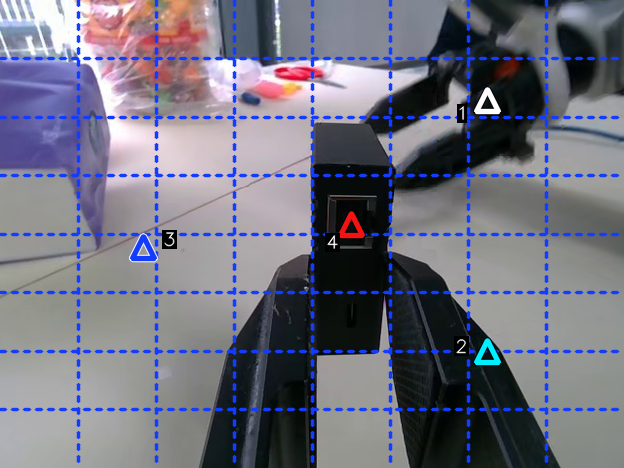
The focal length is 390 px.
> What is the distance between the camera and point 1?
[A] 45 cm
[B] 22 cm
[B]
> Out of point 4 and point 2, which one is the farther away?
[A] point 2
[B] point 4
[B]
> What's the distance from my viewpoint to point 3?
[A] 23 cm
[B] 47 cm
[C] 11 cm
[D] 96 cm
[A]
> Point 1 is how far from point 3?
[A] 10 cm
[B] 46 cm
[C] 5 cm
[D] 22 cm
[D]
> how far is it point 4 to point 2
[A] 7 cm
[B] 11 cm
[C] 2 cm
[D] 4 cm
[D]
